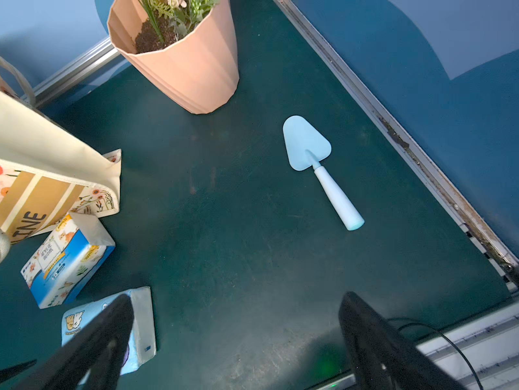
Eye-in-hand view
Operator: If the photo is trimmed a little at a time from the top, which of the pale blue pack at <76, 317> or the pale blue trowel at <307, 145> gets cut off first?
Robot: the pale blue trowel
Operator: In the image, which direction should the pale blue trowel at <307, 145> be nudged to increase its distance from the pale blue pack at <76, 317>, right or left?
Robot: right
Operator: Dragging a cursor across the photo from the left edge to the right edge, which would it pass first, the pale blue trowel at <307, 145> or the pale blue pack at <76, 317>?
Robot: the pale blue pack
